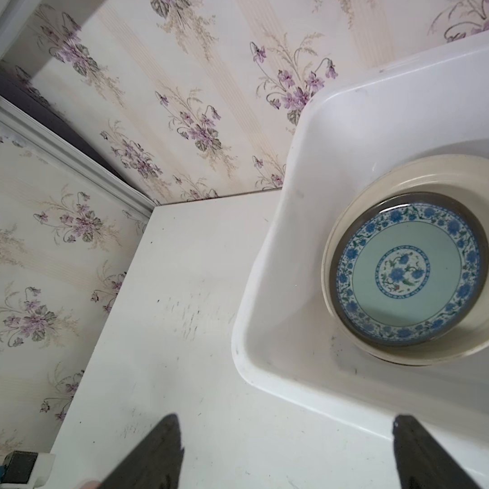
Q: Determine the axial distance between the fingertips and the teal-patterned plate at <405, 269>. Use mm. A rough figure will do. Digits only.
A: 202
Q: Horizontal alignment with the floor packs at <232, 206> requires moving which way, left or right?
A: floor packs not visible
